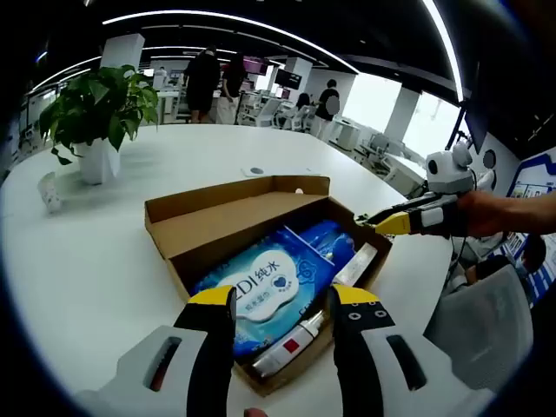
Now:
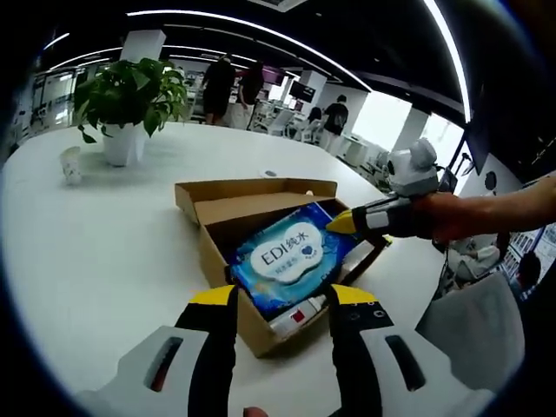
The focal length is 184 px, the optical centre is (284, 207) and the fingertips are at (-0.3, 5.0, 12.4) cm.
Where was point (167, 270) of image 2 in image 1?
[141, 296]
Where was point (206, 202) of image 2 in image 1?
[177, 219]
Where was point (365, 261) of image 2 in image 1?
[371, 264]
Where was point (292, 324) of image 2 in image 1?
[284, 355]
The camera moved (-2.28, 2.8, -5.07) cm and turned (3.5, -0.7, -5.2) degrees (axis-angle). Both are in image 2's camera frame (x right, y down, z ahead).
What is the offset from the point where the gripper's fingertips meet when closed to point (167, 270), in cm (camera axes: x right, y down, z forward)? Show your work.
Match in image 1: (141, 296)
Lens distortion: too large to triangulate
Depth by eye ≈ 21.7 cm
Right of the camera ≈ -17.1 cm
Down from the camera ≈ 9.2 cm
From the fingertips = (right, down, depth) − fingertips = (-17.1, 9.2, 21.7) − (-0.3, 5.0, 12.4) = (-16.8, 4.2, 9.3) cm
If I closed now, would that point be between the fingertips? no
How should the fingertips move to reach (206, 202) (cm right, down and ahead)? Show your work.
Match in image 1: (177, 219)
Lens distortion: too large to triangulate
Depth by eye ≈ 32.9 cm
Right of the camera ≈ -14.9 cm
Down from the camera ≈ -0.9 cm
From the fingertips = (right, down, depth) − fingertips = (-14.9, -0.9, 32.9) − (-0.3, 5.0, 12.4) = (-14.6, -5.9, 20.5) cm
If I closed now, would that point be between the fingertips? no
